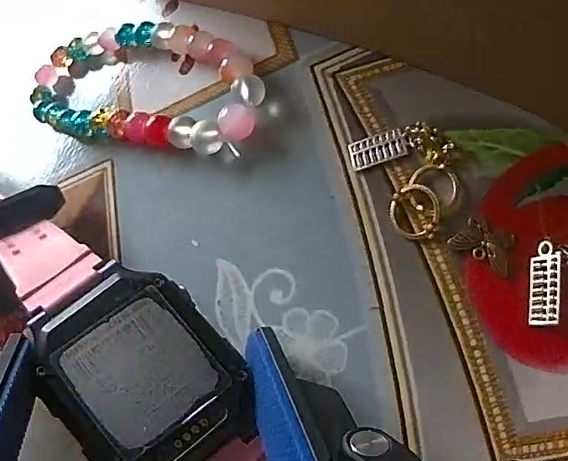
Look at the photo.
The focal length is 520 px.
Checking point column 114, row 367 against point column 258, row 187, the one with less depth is point column 114, row 367.
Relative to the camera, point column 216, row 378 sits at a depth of 12.8 cm.
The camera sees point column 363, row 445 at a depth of 9.3 cm.
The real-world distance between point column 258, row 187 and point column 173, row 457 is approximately 10.1 cm.
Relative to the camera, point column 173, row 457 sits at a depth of 12.0 cm.
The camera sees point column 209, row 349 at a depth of 13.3 cm.
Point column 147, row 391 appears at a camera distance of 12.3 cm.
